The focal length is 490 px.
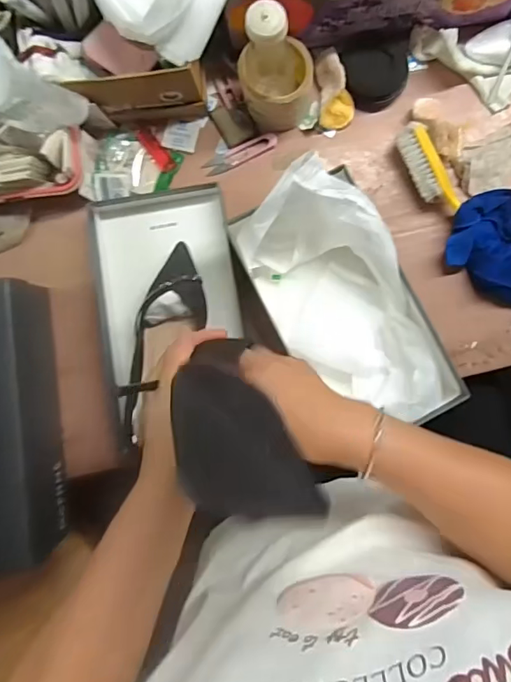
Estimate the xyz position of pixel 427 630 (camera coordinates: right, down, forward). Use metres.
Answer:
(0.089, 0.144, 0.265)

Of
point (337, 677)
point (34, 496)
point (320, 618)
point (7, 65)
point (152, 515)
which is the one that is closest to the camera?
point (337, 677)

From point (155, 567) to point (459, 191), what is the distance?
0.530 m

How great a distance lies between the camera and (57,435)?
64.7cm

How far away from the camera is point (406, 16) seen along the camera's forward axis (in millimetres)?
547

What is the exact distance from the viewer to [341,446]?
0.362 m

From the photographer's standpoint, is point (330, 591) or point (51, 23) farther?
point (51, 23)

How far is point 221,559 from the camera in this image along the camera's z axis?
0.477 metres

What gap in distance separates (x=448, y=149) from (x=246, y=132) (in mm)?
265

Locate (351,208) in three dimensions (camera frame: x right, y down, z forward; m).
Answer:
(0.105, -0.146, 0.508)

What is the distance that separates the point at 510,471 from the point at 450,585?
0.297ft

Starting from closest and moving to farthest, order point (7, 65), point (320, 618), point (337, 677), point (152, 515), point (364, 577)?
point (337, 677) < point (320, 618) < point (364, 577) < point (152, 515) < point (7, 65)

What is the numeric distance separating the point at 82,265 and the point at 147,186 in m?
0.127

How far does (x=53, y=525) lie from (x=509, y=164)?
0.696 metres

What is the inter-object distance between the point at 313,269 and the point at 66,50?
0.379 m

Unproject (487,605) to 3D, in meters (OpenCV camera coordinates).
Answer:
(0.127, 0.140, 0.276)

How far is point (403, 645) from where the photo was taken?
0.265 meters

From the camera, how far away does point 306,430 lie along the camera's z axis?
1.199ft

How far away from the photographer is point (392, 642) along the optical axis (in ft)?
0.883

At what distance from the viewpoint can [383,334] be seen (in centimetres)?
58.6

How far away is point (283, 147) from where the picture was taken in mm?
614

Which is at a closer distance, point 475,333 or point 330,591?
point 330,591

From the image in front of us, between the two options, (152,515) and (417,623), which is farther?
(152,515)
